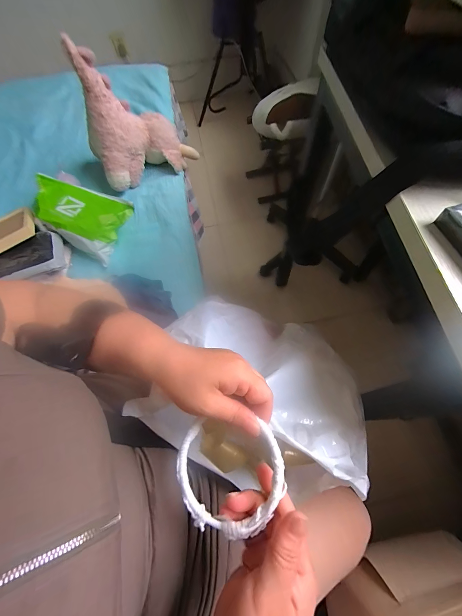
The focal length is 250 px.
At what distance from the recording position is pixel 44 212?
57.8 centimetres

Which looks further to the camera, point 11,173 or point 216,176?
point 216,176

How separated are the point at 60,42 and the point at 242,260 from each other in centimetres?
90.4

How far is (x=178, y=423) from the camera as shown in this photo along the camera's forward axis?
298 mm

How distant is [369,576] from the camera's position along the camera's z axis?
39.3 centimetres

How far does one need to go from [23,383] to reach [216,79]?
5.896 ft

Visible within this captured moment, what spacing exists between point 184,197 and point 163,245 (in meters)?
0.18

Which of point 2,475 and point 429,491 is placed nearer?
point 2,475

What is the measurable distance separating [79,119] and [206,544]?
1.13 m

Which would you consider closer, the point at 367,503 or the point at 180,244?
the point at 180,244

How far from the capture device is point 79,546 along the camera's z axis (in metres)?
0.15

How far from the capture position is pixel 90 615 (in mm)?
146

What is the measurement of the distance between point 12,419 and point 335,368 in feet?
1.15

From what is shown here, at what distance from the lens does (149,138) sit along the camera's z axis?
678 mm

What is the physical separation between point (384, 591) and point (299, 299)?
90.7 cm

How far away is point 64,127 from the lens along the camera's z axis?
870 millimetres

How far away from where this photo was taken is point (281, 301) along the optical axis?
1158 millimetres

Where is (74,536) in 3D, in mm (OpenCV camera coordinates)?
(-98, 143, 154)

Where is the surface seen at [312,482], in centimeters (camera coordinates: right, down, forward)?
(11.1, 23.8, 33.5)

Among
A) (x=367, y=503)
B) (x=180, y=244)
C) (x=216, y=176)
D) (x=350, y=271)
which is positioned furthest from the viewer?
(x=216, y=176)

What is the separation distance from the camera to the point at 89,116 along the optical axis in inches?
23.31

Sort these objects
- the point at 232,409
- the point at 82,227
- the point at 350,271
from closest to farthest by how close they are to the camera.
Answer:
1. the point at 232,409
2. the point at 82,227
3. the point at 350,271

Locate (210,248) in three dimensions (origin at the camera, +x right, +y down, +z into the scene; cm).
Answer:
(-10.4, -30.7, 127.1)
